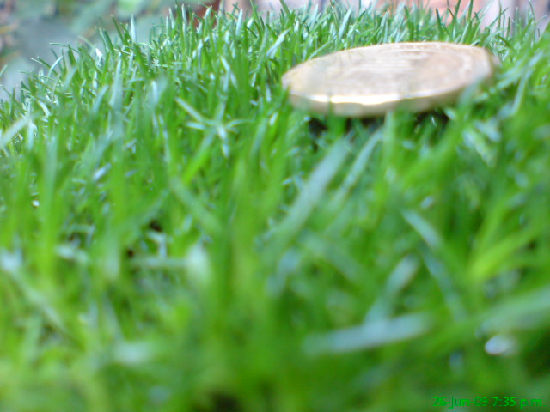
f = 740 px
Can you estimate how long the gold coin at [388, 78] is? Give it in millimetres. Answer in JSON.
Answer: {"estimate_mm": 24}
